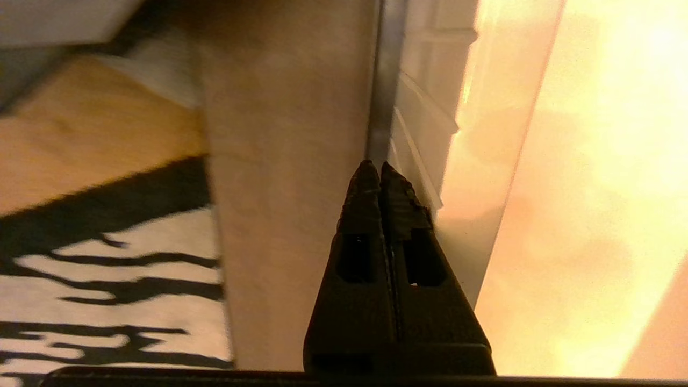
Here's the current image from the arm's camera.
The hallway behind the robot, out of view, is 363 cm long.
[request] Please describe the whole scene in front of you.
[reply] My dark gripper points into the scene from the bottom edge, with nothing plainly held in it. On the left is a black and white zebra-like pattern beside an orange-tan surface, with a brownish strip running down the middle. On the right are pale, cream-coloured surfaces, glowing brightly towards the edge.
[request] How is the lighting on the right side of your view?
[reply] It is very bright and warm, with the pale surface washed out in places.
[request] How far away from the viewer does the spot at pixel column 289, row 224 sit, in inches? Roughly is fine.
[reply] About 23 in.
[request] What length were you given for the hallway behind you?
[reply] 363 cm
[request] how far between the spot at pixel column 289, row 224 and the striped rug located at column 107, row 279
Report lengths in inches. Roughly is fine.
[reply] Roughly 14 in.
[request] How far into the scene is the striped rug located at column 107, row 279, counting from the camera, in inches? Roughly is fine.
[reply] 24 in from the camera.
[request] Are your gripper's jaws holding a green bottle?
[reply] No, they aren't.
